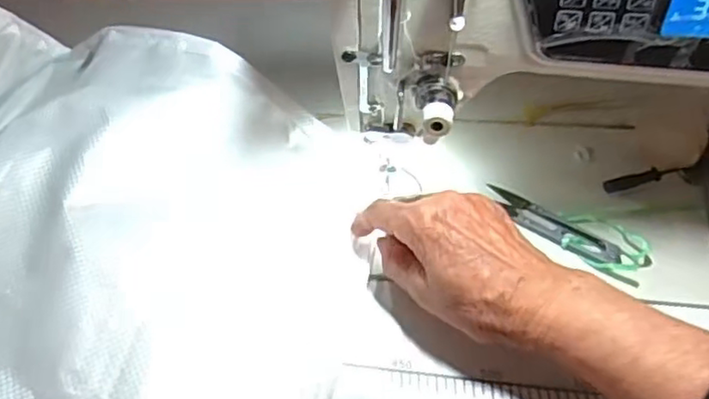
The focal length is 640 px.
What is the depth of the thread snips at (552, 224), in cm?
44.9
